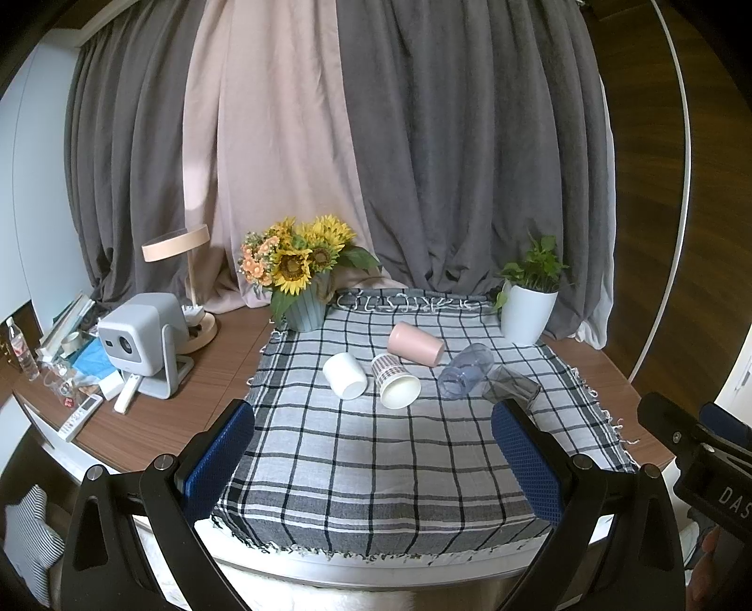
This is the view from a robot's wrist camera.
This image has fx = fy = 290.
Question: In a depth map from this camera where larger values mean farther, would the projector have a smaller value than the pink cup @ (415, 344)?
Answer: yes

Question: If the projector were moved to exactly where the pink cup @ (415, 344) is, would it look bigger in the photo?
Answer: no

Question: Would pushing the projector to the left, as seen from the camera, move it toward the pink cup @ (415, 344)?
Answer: no

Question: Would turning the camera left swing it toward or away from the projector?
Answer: toward

